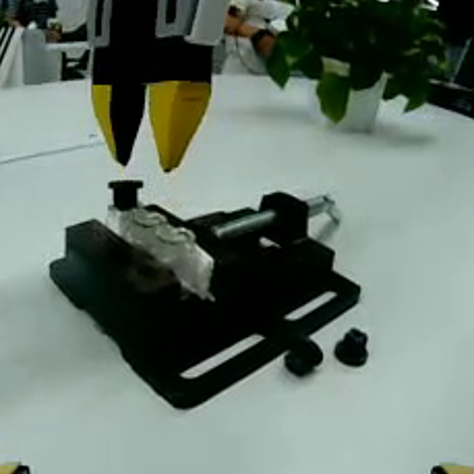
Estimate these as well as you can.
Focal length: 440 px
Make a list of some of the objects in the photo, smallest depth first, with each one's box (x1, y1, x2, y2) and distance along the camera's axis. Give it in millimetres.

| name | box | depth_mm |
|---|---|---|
| clear plastic part | [108, 207, 213, 300] | 206 |
| small black knob | [284, 339, 323, 377] | 208 |
| small black knob | [108, 180, 143, 211] | 217 |
| small black knob | [333, 329, 368, 366] | 221 |

